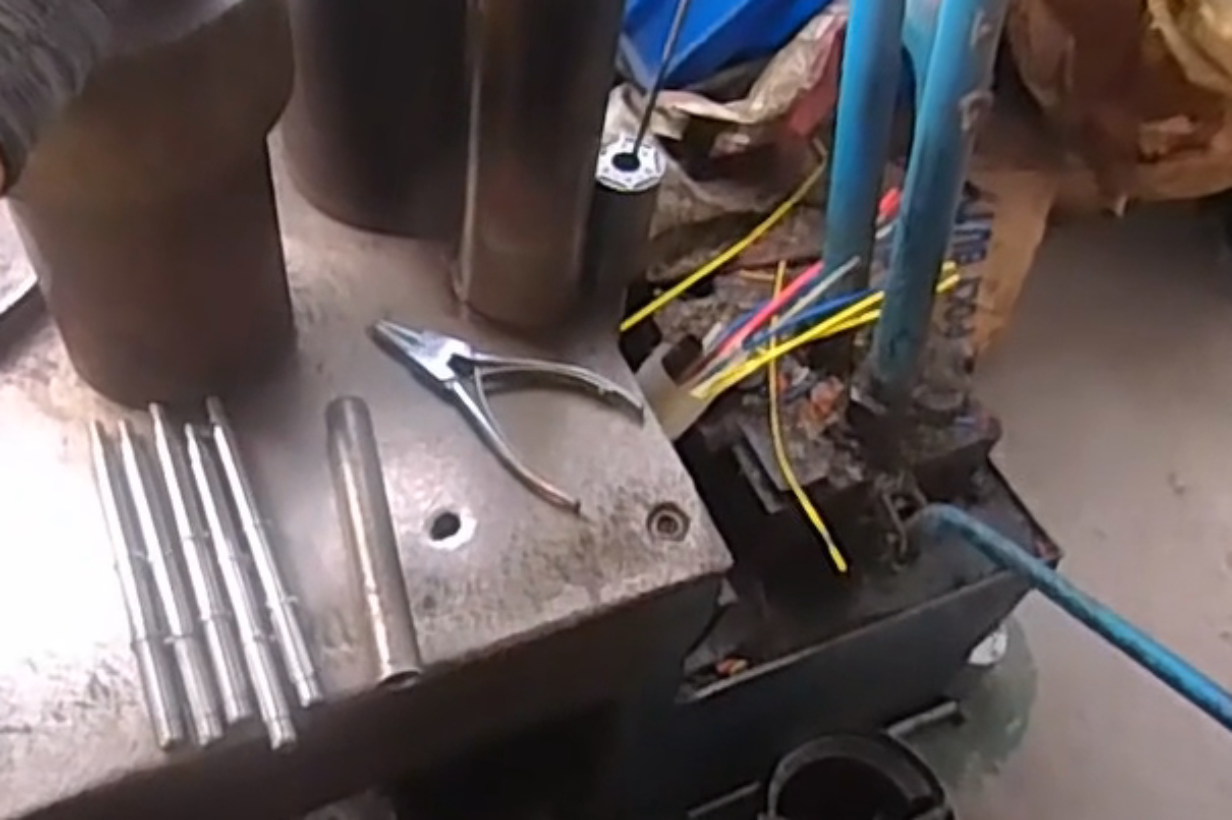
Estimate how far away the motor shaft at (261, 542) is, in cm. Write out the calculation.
Edges: (214, 401), (312, 704)
Physical size across the line of sight ≈ 14.3 cm
Size in the image = √((312 - 214)² + (704 - 401)²) = 318 px
Focal length ≈ 1190 px
Distance = focal length × physical size / size in the image = 1190 × 14.3 / 318 = 53.5 cm
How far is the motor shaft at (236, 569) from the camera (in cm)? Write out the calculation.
Edges: (191, 421), (283, 747)
Physical size across the line of sight ≈ 14.8 cm
Size in the image = √((283 - 191)² + (747 - 421)²) = 339 px
Distance = focal length × physical size / size in the image = 1190 × 14.8 / 339 = 52.0 cm
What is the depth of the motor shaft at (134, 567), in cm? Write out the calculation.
Edges: (93, 421), (175, 751)
Physical size across the line of sight ≈ 14.9 cm
Size in the image = √((175 - 93)² + (751 - 421)²) = 340 px
Distance = focal length × physical size / size in the image = 1190 × 14.9 / 340 = 52.1 cm
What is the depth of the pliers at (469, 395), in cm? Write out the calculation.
Edges: (372, 327), (644, 418)
Physical size across the line of sight ≈ 14.1 cm
Size in the image = √((644 - 372)² + (418 - 327)²) = 287 px
Distance = focal length × physical size / size in the image = 1190 × 14.1 / 287 = 58.5 cm
